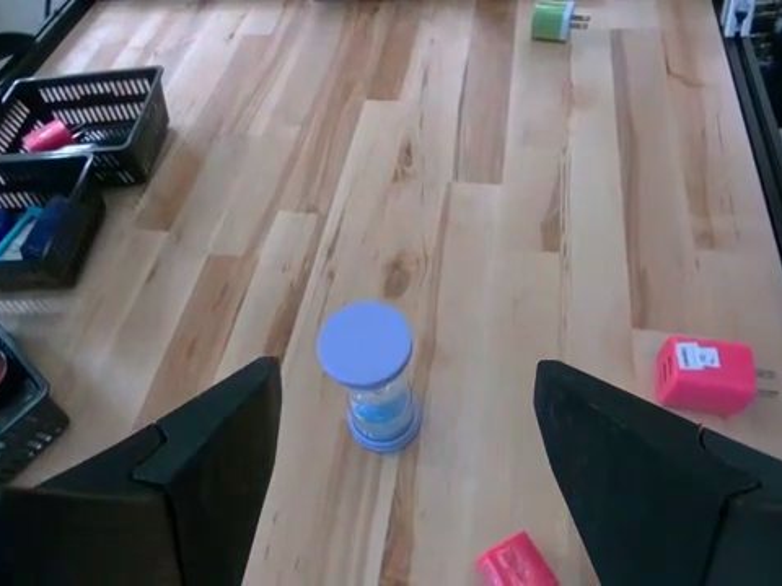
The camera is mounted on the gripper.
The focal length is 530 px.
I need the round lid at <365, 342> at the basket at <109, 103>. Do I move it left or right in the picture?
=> left
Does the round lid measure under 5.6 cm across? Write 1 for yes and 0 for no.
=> 1
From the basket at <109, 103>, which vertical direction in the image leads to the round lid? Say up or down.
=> down
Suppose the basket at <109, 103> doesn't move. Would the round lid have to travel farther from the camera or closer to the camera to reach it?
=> farther
